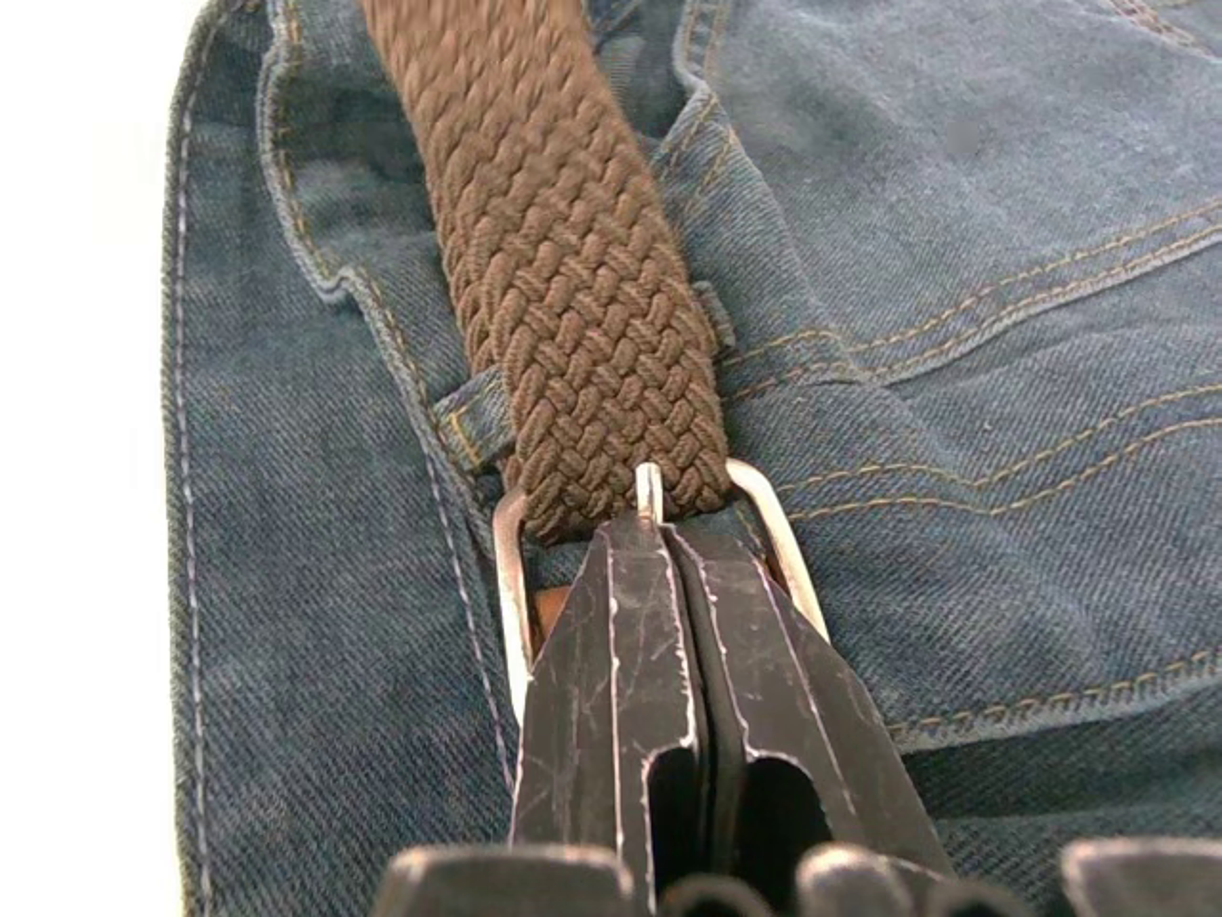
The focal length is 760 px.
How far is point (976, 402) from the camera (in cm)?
12.9
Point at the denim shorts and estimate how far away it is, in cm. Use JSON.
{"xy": [993, 440], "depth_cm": 12.3}
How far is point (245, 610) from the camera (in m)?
0.104
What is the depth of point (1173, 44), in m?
0.191
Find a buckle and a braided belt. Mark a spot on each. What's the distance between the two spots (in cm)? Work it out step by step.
Buckle: pixel (512, 575), depth ≈ 10.1 cm
Braided belt: pixel (556, 287), depth ≈ 10.8 cm
Gap across the image ≈ 4.0 cm
Depth gap = 10.8 - 10.1 = 0.7 cm
Straight-line distance = √(gap across the image² + depth gap²) = √(4.0² + 0.7²) = 4.1 cm
